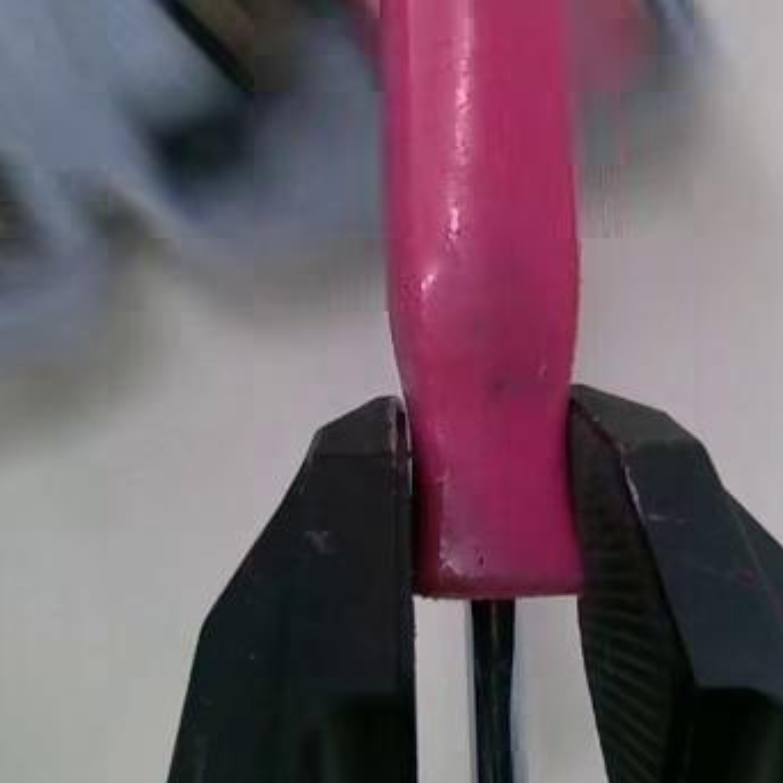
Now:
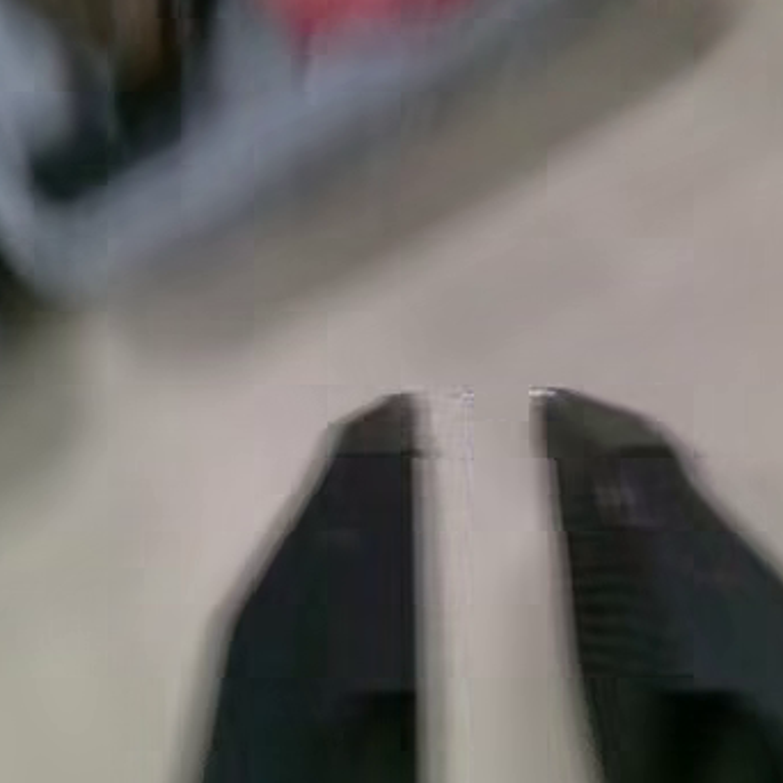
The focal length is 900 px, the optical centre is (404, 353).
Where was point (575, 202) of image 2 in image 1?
[333, 322]
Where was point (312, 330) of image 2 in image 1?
[103, 411]
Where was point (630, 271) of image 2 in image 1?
[369, 386]
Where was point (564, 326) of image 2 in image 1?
[314, 427]
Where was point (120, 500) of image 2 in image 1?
out of view
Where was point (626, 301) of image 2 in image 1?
hidden
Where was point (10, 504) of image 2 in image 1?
out of view
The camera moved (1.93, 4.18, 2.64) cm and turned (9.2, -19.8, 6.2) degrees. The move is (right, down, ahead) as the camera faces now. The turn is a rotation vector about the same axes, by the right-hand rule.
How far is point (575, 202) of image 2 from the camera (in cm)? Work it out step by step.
Match in image 1: (333, 322)
Lens distortion: small
With the camera's turn undone = (333, 322) rotated by (-9.2, 19.8, -6.2) degrees = (656, 460)
Shift in y = 460 - 202 = 258 px
Pixels from centre = 460 - 353 = 107 px
Depth = (focal length · move down - pixels from centre · move ahead) / shift = (900 · 4.18 - 107 · 2.64) / 258 = (3762 - 282.48) / 258 = 3479.52 / 258 = 13.5 cm
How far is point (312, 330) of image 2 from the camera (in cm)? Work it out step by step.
Match in image 1: (103, 411)
Lens distortion: small
With the camera's turn undone = (103, 411) rotated by (-9.2, 19.8, -6.2) degrees = (437, 568)
Shift in y = 568 - 330 = 238 px
Pixels from centre = 568 - 353 = 215 px
Depth = (focal length · move down - pixels from centre · move ahead) / shift = (900 · 4.18 - 215 · 2.64) / 238 = (3762 - 567.6) / 238 = 3194.4 / 238 = 13.4 cm
